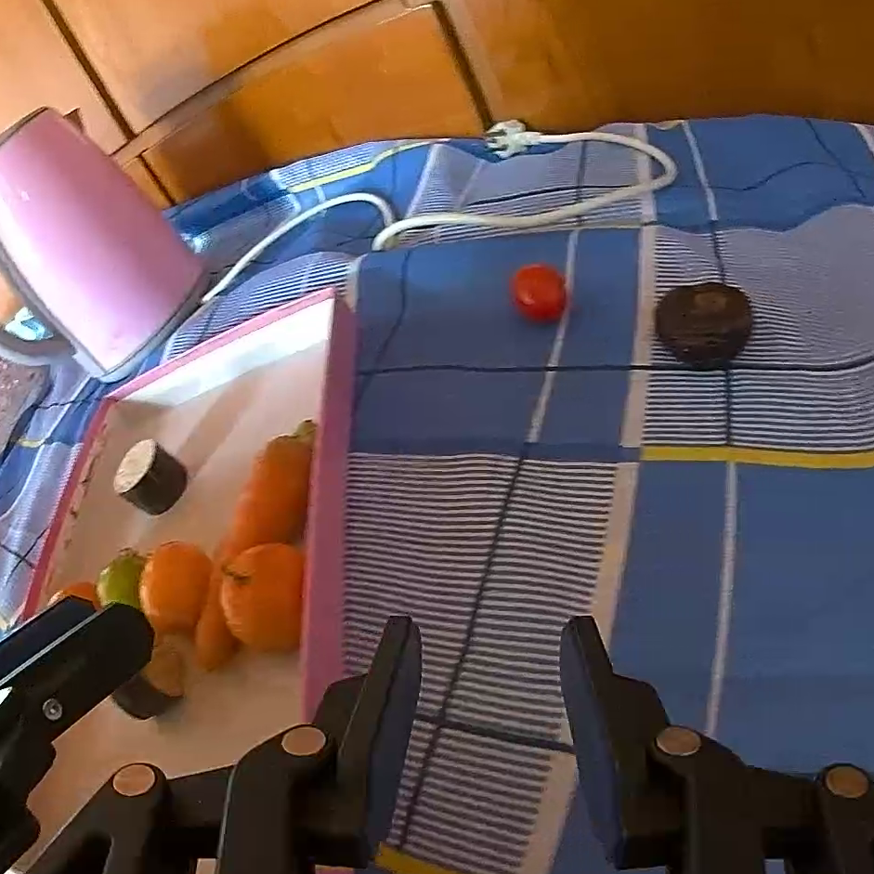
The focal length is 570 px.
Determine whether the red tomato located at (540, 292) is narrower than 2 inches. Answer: Yes.
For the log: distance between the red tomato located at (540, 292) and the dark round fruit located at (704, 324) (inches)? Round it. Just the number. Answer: 3
